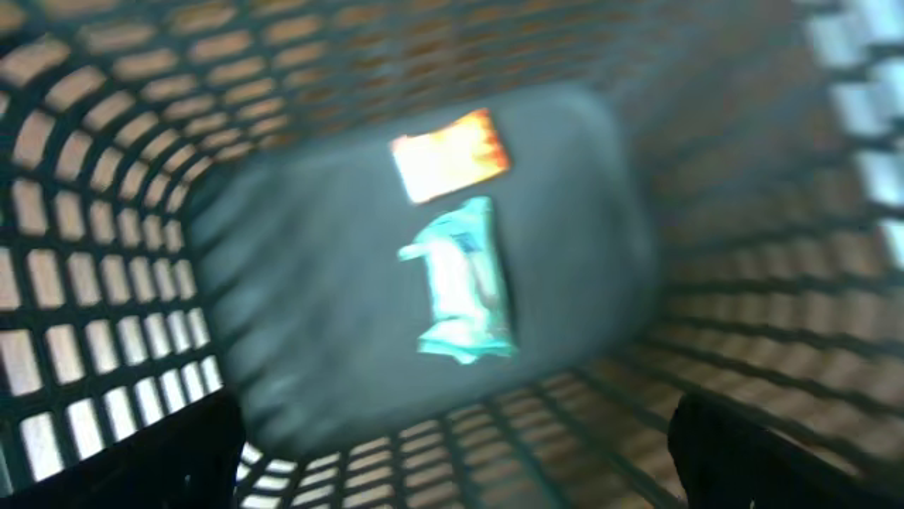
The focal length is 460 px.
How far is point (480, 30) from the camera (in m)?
0.285
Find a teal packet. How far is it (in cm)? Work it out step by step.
Location: (464, 283)
Edge pixels: (442, 215), (469, 364)
Size in pixels = √((469 − 442)² + (364 − 215)²) = 151 px
Physical size ≈ 12.1 cm
Distance = focal length × physical size / size in pixels = 460 × 12.1 / 151 = 36.9 cm
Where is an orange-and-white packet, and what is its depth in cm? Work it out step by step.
Location: (451, 156)
Edge pixels: (400, 173), (500, 138)
Size in pixels = √((500 − 400)² + (173 − 138)²) = 106 px
Physical size ≈ 8.9 cm
Distance = focal length × physical size / size in pixels = 460 × 8.9 / 106 = 38.6 cm
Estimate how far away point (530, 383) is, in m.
0.354
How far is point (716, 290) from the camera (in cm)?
33.1
